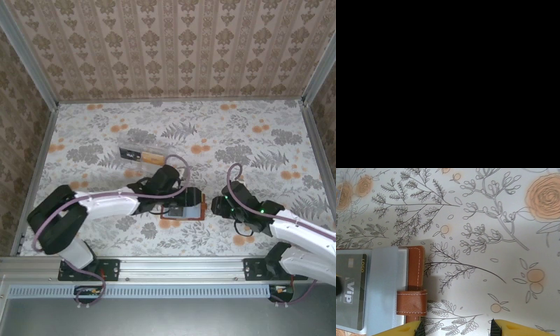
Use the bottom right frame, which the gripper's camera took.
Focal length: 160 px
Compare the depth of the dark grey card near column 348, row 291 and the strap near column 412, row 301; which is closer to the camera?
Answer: strap
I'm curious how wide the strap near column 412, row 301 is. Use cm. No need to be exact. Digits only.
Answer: 3
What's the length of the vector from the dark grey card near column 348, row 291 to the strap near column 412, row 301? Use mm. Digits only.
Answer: 100
